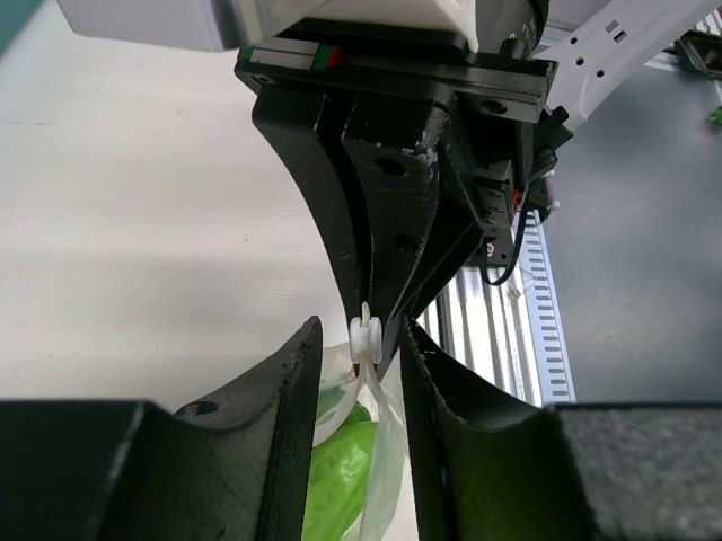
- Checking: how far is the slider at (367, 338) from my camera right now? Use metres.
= 0.148
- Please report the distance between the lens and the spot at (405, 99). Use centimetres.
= 9.5
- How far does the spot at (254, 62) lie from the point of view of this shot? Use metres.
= 0.106
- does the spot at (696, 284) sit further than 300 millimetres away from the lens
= Yes
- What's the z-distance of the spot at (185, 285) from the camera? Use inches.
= 15.6
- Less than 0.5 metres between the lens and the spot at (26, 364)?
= Yes
